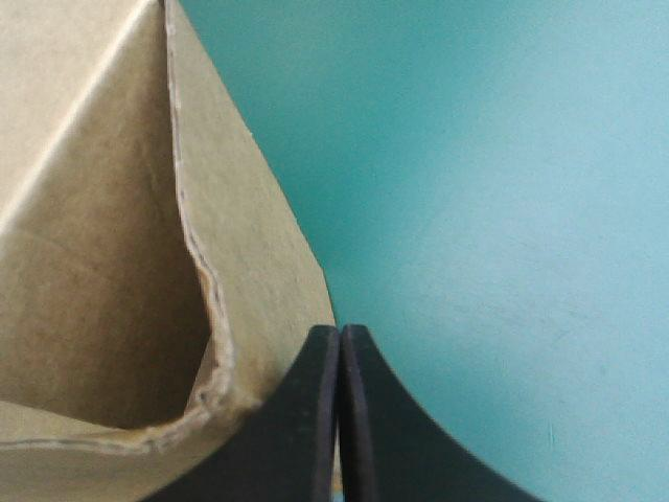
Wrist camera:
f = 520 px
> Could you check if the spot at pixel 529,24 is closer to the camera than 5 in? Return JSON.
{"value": false}
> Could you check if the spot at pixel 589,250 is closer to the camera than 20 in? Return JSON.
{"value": true}
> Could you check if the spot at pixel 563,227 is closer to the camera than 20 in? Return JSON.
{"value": true}
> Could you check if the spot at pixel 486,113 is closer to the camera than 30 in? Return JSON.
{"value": true}
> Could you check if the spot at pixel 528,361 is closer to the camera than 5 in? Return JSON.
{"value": false}
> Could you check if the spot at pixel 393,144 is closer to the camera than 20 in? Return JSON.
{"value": true}
